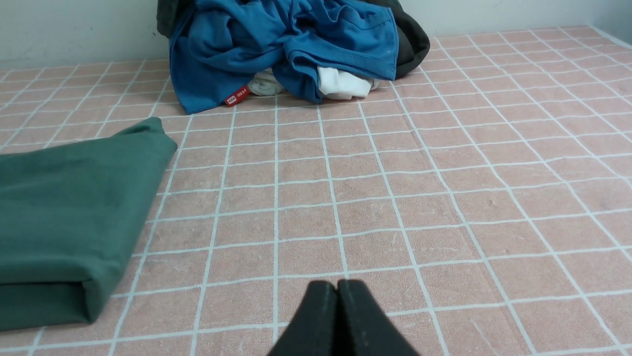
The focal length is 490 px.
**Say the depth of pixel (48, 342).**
Approx. 29.7 cm

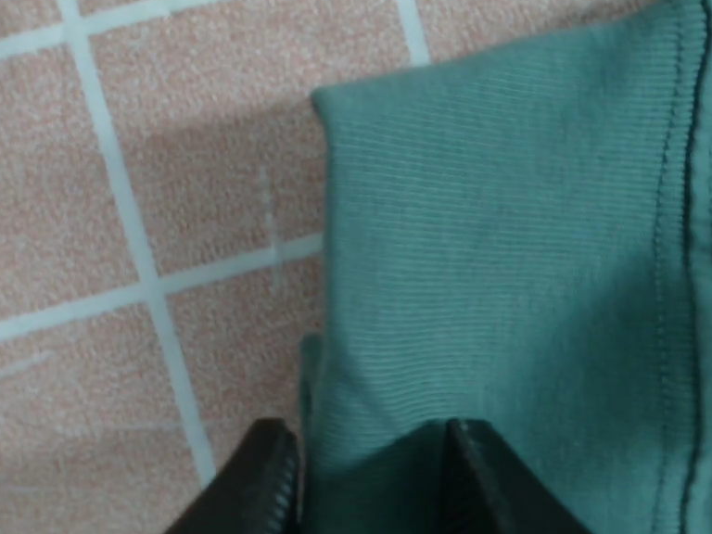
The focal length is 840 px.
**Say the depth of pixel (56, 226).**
Approx. 11.9 cm

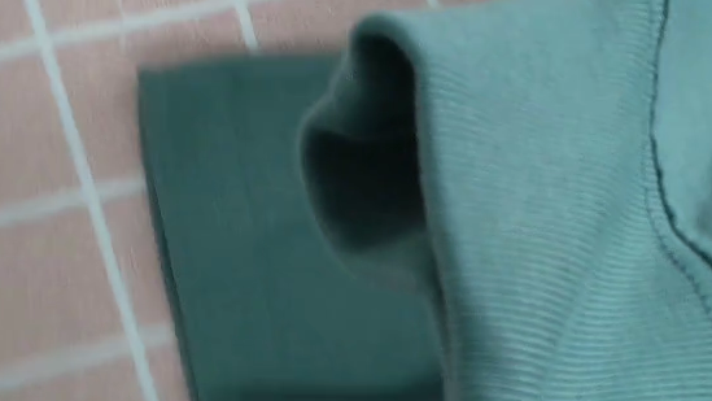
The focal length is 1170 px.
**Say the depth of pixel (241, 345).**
Approx. 28.5 cm

